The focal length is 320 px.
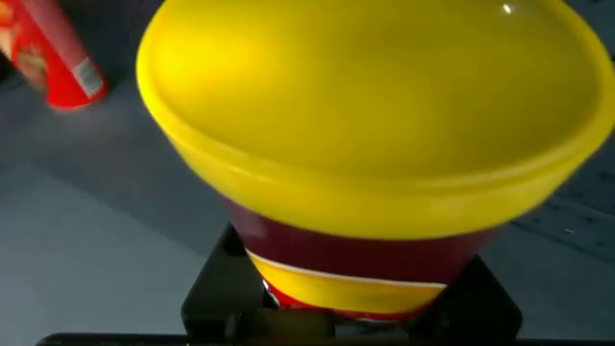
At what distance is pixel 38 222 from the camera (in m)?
0.27

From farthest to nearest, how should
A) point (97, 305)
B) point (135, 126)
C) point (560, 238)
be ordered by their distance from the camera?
point (135, 126)
point (560, 238)
point (97, 305)

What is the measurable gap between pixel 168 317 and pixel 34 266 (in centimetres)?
12.1

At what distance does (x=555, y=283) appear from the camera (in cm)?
26.0

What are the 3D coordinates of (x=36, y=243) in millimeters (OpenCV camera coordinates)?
(-226, 59, 260)

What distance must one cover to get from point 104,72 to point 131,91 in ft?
0.15

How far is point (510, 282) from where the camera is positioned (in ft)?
0.85

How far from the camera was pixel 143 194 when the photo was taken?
0.29m

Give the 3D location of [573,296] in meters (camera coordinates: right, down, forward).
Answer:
(0.212, 0.100, 0.254)

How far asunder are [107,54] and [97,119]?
11.1cm

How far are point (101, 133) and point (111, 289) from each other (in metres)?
0.18

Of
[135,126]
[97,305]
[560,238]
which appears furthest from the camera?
[135,126]

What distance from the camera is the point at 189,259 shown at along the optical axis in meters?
0.26

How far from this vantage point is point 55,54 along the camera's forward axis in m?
0.29

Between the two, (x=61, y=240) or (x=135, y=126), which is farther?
(x=135, y=126)

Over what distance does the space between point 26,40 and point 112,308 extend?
243 millimetres

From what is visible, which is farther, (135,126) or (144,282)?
(135,126)

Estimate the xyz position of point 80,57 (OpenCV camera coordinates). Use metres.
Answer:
(-0.227, -0.115, 0.312)

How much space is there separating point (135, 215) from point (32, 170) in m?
0.12

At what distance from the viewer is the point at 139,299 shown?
0.24 meters

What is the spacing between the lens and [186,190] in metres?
0.30

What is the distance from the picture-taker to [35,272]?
9.66 inches
